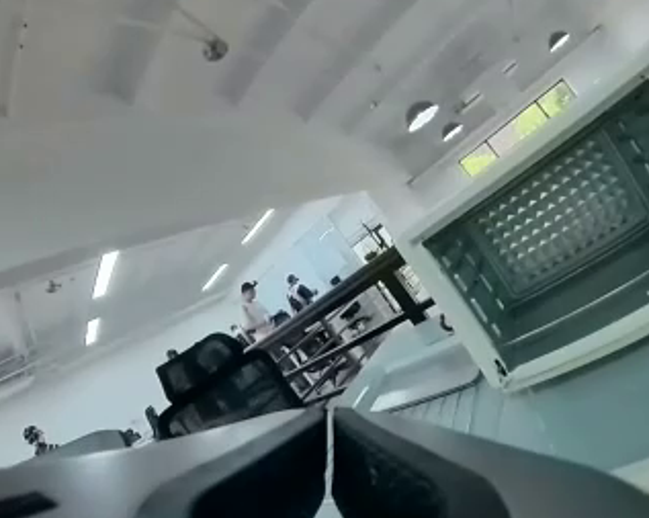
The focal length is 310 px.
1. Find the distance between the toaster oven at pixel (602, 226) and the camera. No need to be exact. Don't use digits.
Four hundred thirty-three millimetres
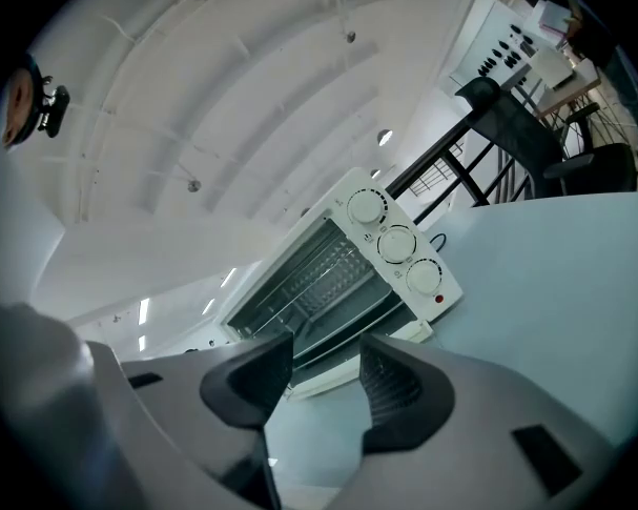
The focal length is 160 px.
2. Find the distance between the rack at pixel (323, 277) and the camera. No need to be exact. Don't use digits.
Five hundred seven millimetres
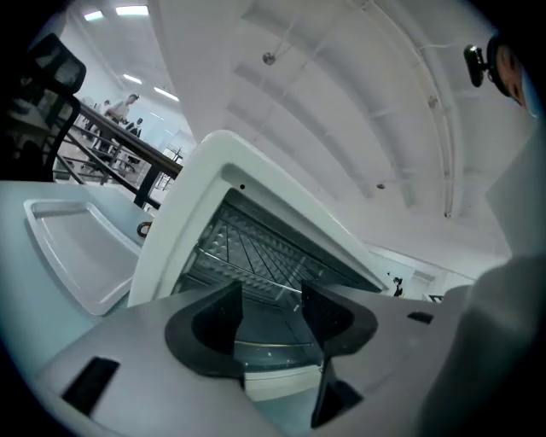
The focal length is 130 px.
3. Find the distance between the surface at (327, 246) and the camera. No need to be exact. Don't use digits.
One hundred seven millimetres
